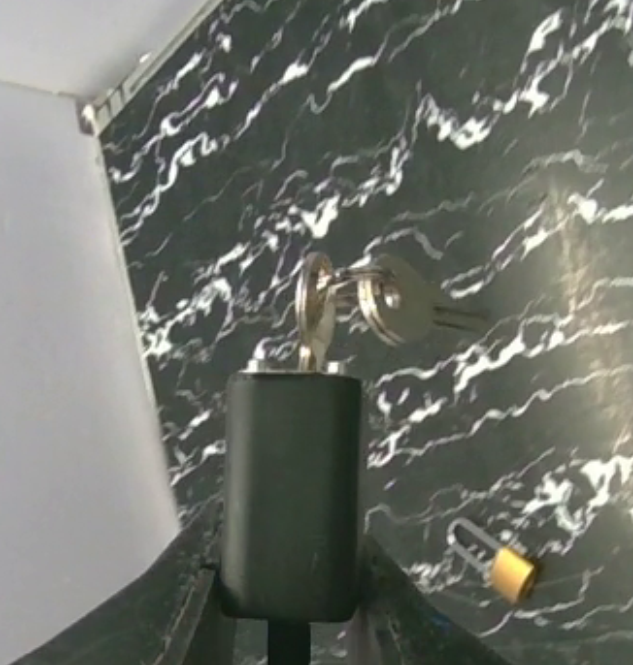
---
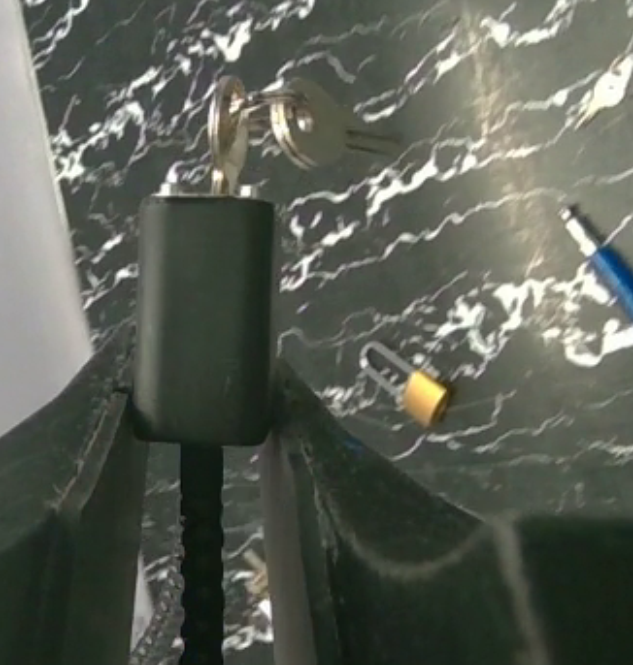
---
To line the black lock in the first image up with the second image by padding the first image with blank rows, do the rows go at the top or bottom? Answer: Bottom.
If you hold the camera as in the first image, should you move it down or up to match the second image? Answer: Down.
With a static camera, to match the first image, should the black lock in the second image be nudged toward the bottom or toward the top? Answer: Toward the bottom.
